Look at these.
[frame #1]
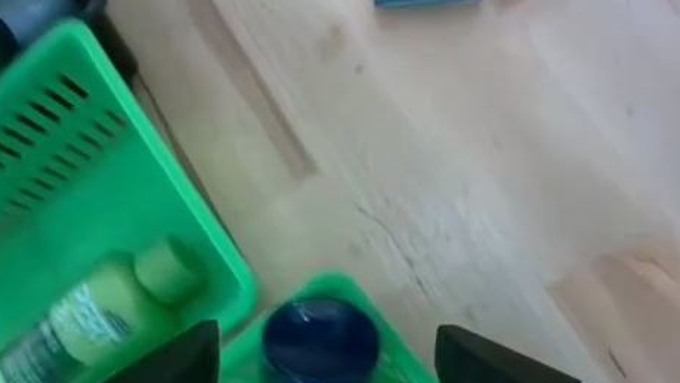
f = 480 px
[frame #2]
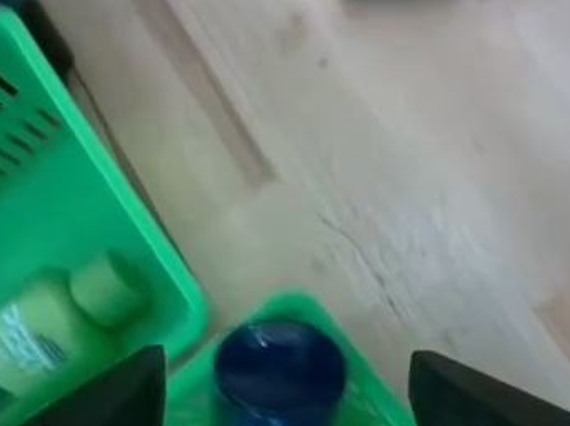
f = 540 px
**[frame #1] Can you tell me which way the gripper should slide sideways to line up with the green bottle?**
left

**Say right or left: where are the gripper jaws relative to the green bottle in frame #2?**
right

